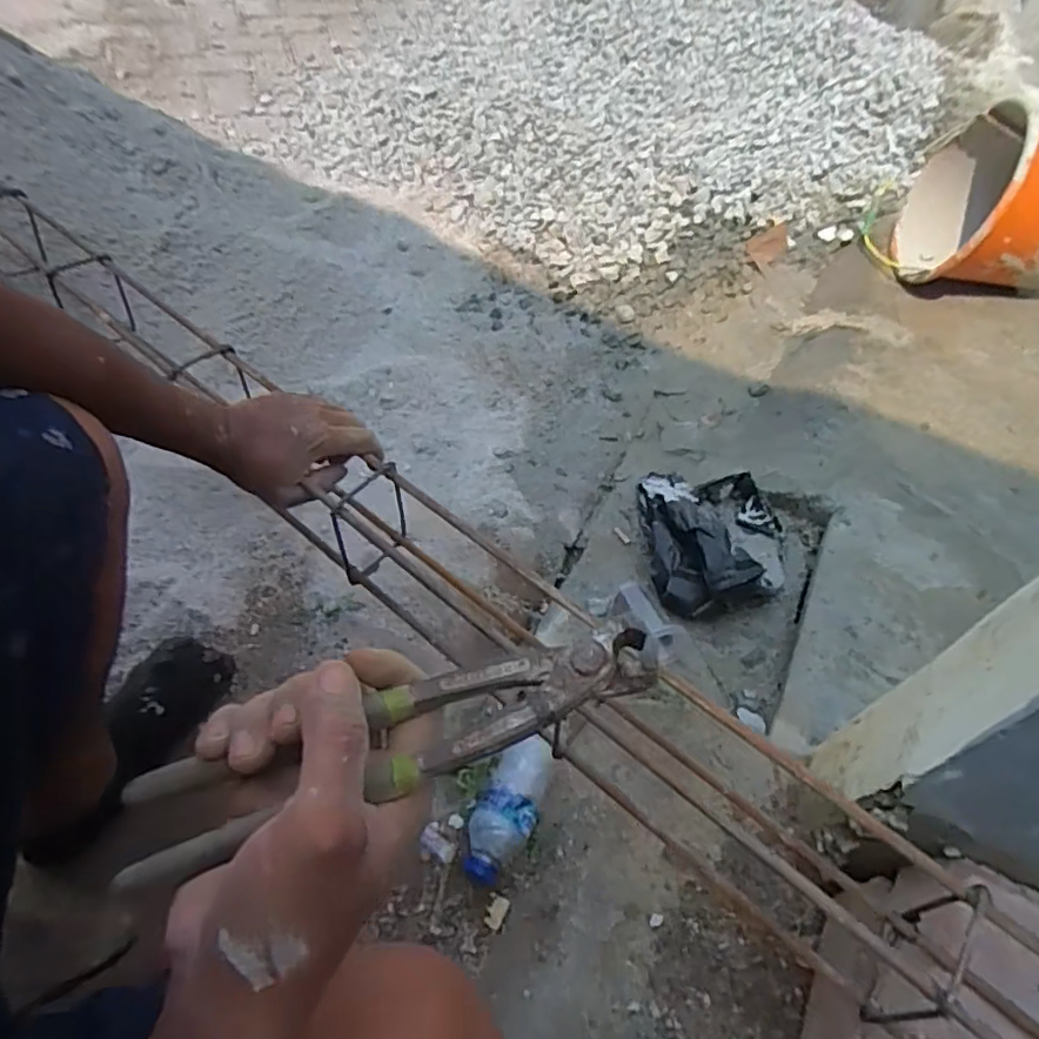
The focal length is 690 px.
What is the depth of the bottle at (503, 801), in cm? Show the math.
Edges: (546, 741), (469, 877)
Physical span ~ 15.4 cm
Span in pixels = sqrt((546 - 469)**2 + (877 - 741)**2) = 156 px
Depth = focal length * physical span / span in pixels = 690 * 15.4 / 156 = 68.1 cm
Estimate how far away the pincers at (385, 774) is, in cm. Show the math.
Edges: (114, 877), (657, 665)
Physical span ~ 23.0 cm
Span in pixels = sqrt((657 - 114)**2 + (877 - 665)**2) = 583 px
Depth = focal length * physical span / span in pixels = 690 * 23.0 / 583 = 27.2 cm
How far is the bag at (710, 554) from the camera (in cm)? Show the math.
Edges: (640, 529), (783, 529)
Physical span ~ 18.3 cm
Span in pixels = 783 - 640 = 143 px
Depth = focal length * physical span / span in pixels = 690 * 18.3 / 143 = 88.3 cm
